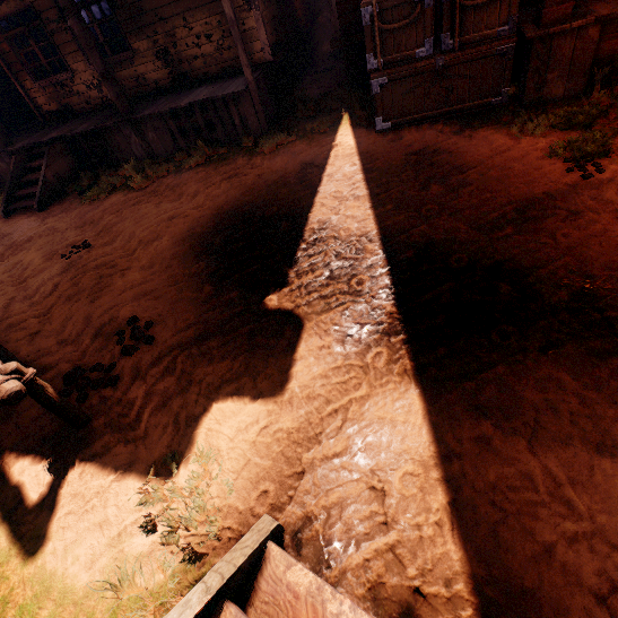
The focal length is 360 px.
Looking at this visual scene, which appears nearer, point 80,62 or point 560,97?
point 560,97

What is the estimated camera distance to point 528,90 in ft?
17.9

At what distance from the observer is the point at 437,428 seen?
8.39 ft

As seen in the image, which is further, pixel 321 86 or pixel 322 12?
pixel 322 12

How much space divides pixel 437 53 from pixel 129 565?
23.7 ft

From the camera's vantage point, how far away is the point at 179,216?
592 centimetres

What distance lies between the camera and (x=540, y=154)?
4.60m

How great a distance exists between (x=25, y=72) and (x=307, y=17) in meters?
8.11

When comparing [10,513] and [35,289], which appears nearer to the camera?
[10,513]

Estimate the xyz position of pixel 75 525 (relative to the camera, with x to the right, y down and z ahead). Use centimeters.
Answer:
(-176, 163, 265)

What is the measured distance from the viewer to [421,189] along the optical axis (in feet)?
15.5

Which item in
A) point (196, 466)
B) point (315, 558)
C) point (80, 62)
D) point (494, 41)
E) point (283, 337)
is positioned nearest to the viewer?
point (315, 558)

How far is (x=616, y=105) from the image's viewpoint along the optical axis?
16.4ft

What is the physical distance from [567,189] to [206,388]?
14.1 feet

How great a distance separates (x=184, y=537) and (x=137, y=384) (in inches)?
62.1

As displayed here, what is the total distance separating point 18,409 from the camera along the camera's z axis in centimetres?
365

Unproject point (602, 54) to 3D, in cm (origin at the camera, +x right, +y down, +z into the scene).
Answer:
(406, -353, 516)

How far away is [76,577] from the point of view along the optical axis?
240cm

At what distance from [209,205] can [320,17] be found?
1109cm

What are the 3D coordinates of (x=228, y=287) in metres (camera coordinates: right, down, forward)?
(-0.96, -0.26, 4.26)

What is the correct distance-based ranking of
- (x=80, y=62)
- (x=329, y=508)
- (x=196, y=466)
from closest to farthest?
(x=329, y=508)
(x=196, y=466)
(x=80, y=62)

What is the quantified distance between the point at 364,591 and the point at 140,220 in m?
6.17

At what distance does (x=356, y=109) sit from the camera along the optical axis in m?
6.75
